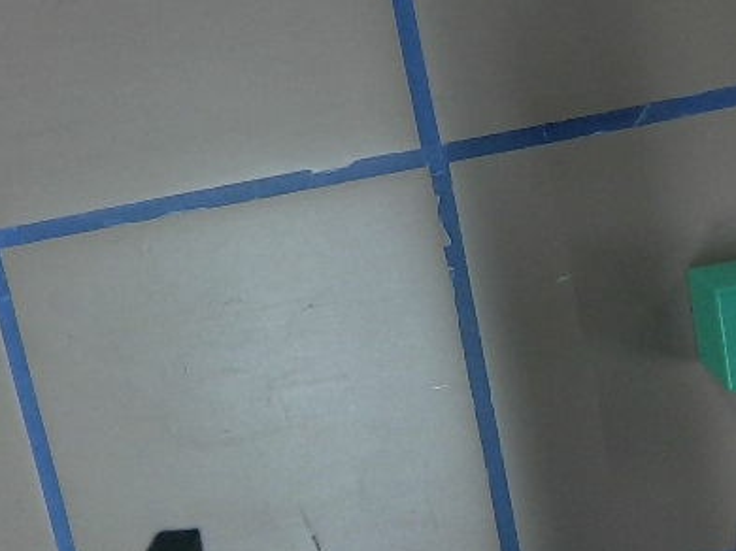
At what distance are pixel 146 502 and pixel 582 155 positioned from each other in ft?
0.971

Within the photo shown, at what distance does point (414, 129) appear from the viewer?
0.431 m

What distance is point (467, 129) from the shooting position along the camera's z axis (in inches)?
16.89

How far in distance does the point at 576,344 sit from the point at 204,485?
0.212 m

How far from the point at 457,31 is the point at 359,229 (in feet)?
0.360

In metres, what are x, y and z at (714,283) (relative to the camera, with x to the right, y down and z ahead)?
(0.159, 0.004, 0.398)

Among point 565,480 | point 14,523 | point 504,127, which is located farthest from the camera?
point 14,523

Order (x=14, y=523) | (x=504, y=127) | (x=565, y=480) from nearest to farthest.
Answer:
(x=504, y=127)
(x=565, y=480)
(x=14, y=523)

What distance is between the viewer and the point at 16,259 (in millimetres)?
464

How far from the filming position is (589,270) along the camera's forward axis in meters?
0.438

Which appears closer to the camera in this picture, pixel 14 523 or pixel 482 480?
pixel 482 480

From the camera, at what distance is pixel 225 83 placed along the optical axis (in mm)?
435

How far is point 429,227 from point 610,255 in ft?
0.301

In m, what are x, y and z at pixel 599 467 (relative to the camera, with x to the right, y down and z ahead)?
(0.121, 0.100, 0.458)

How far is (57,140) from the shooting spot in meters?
0.449

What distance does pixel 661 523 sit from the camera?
1.515 ft

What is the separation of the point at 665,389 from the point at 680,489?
55 millimetres

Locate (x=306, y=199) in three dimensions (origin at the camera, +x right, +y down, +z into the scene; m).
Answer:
(-0.031, -0.039, 0.443)

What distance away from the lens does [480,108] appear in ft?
1.399

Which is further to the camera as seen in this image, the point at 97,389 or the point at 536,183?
the point at 97,389

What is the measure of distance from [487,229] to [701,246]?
106 mm

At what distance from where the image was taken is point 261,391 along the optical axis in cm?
46.7

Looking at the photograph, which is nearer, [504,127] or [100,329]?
[504,127]
